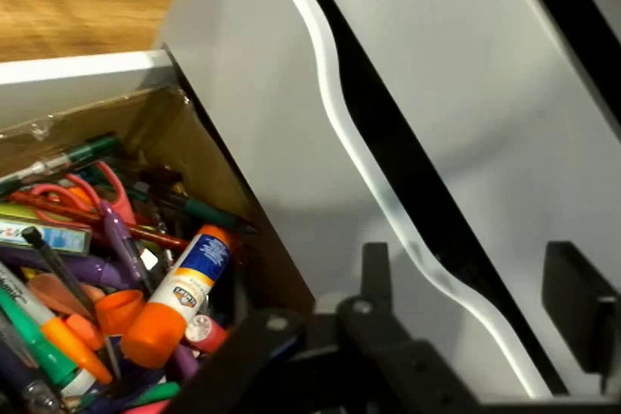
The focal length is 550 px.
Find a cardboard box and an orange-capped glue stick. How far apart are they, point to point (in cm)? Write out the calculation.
Cardboard box: pixel (159, 129), depth ≈ 38.6 cm
Orange-capped glue stick: pixel (153, 337), depth ≈ 30.1 cm
Difference in the image plane ≈ 12.9 cm
Depth difference = 38.6 − 30.1 = 8.5 cm
Straight-line distance = √(difference in the image plane² + depth difference²) = √(12.9² + 8.5²) = 15.4 cm
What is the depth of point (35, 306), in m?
0.33
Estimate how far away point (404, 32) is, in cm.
27.0
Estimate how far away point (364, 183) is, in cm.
28.1
